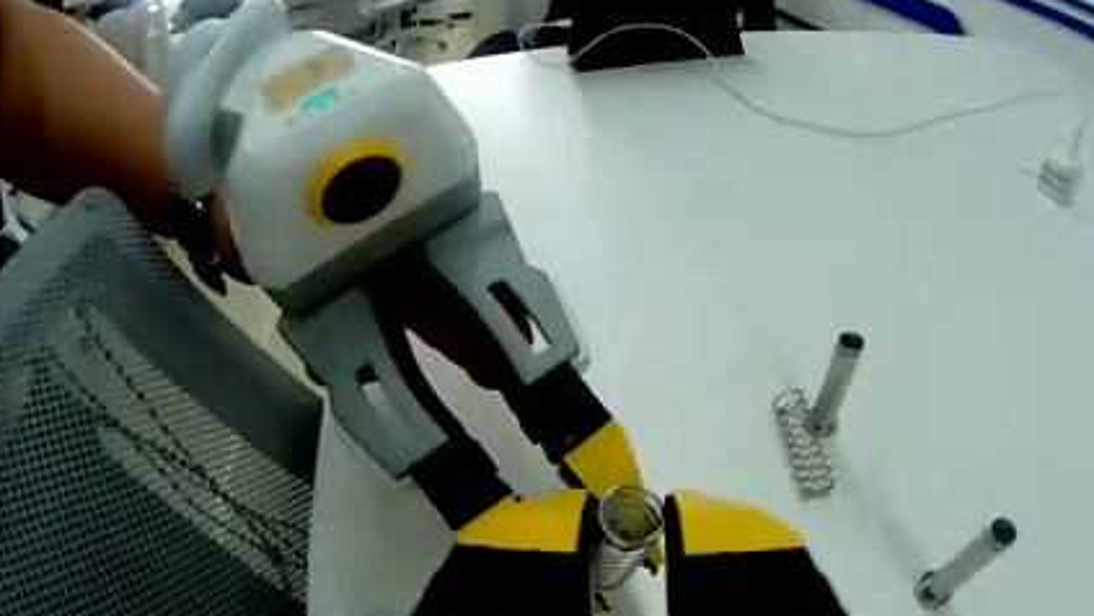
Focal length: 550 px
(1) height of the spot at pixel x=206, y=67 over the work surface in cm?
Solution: Its height is 18.9 cm.
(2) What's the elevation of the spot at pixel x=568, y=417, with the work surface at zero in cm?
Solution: Its height is 7.7 cm.
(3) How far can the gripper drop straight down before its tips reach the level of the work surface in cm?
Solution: The drop is 8.8 cm.
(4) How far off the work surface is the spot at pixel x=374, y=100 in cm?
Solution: It's 17.2 cm up.
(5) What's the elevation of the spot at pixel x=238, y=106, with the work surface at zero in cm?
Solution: It's 17.7 cm up.
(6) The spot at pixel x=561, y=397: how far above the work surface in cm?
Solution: Its height is 8.1 cm.
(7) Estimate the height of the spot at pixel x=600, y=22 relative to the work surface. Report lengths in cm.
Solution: It's 6.2 cm up.
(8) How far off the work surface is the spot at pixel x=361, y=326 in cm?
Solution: Its height is 10.4 cm.
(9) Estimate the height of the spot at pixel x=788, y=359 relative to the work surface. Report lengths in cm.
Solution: It's 0.0 cm up.
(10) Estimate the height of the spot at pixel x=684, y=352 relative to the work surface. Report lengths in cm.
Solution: Its height is 0.0 cm.
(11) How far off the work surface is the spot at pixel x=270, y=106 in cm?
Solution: It's 17.6 cm up.
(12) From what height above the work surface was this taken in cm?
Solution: It's 21.1 cm up.
